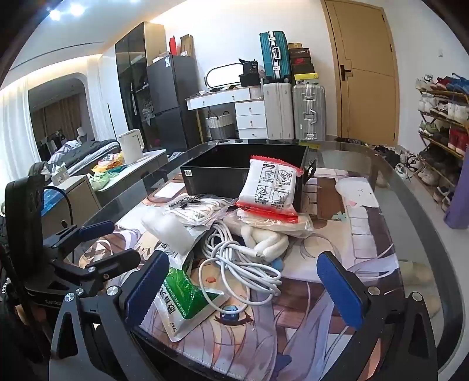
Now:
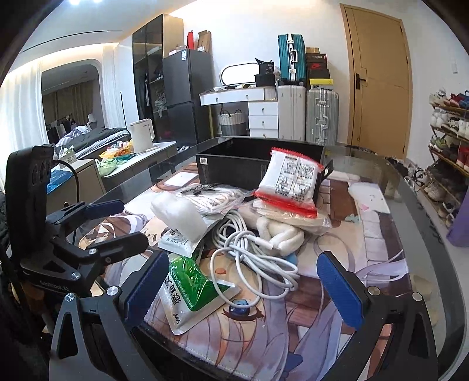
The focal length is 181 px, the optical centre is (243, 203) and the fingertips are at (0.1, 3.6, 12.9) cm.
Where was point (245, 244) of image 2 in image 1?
[229, 254]
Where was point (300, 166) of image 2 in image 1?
[278, 172]
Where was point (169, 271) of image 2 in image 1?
[163, 283]
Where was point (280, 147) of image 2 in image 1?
[259, 154]
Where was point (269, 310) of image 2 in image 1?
[257, 314]
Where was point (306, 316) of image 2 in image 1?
[293, 318]
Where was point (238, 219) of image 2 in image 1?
[223, 228]
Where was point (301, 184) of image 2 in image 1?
[280, 191]
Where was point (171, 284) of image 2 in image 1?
[166, 295]
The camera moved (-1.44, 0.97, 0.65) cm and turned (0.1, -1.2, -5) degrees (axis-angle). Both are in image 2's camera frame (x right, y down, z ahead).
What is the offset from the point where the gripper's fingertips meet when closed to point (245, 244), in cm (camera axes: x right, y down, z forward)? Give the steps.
In image 1: (229, 254)
Lens distortion: small
With the camera's turn undone = (229, 254) rotated by (-0.1, 1.2, 5) degrees = (228, 253)
Parallax in x = 228 - 245 = -17 px
Pixels from centre = 228 - 243 = -15 px
Depth = (focal length * move right - pixels from centre * move ahead) / parallax = (181 * (-1.44) - (-15) * 0.65) / (-17) = (-260.64 - (-9.75)) / (-17) = -250.89 / (-17) = 14.8 cm
Right of the camera ~ 0.1 cm
Down from the camera ~ 3.5 cm
Offset = (right, down, depth) - fingertips = (0.1, 3.5, 14.8) - (0.1, 3.6, 12.9) = (0.0, -0.1, 1.9) cm
If I closed now, would that point be between the fingertips? no
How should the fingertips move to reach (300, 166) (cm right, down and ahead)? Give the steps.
In image 1: (278, 172)
Lens distortion: too large to triangulate
Estimated depth ~ 16.6 cm
Right of the camera ~ 5.5 cm
Down from the camera ~ -3.6 cm
Offset = (right, down, depth) - fingertips = (5.5, -3.6, 16.6) - (0.1, 3.6, 12.9) = (5.4, -7.2, 3.7) cm
If I closed now, would that point be between the fingertips? no
